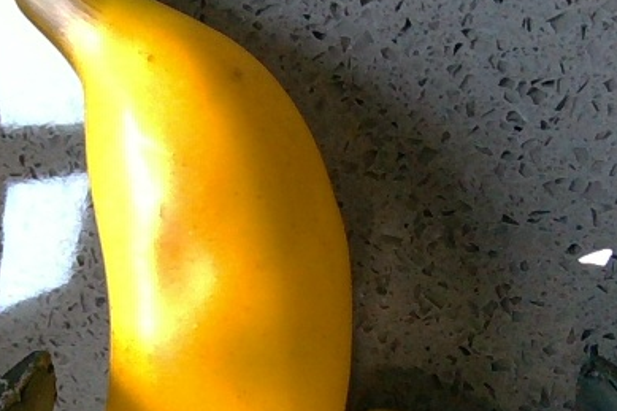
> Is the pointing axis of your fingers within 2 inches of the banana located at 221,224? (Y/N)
Y
